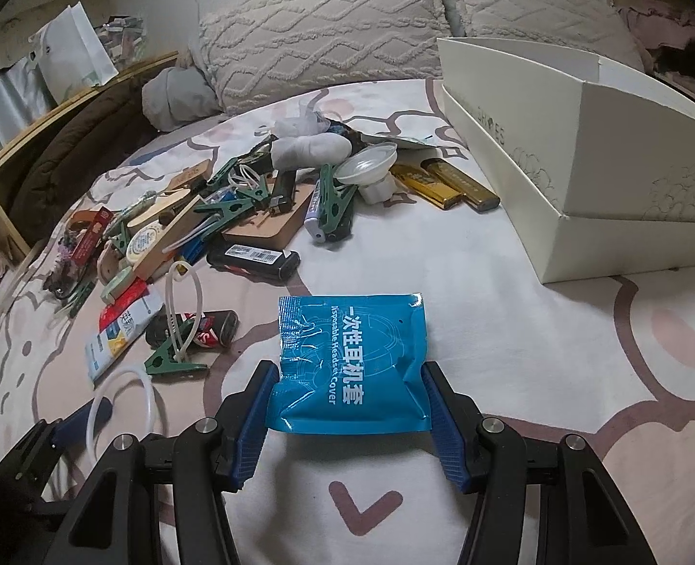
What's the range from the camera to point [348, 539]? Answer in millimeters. About 82 millimeters.
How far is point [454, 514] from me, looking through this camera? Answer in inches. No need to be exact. That's 3 inches.
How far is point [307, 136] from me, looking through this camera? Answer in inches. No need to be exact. Somewhere near 9 inches.
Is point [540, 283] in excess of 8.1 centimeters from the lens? Yes
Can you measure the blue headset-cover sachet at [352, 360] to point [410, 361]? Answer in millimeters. Estimated: 23 millimeters.
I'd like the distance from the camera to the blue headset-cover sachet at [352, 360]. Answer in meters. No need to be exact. Looks like 0.11 meters.
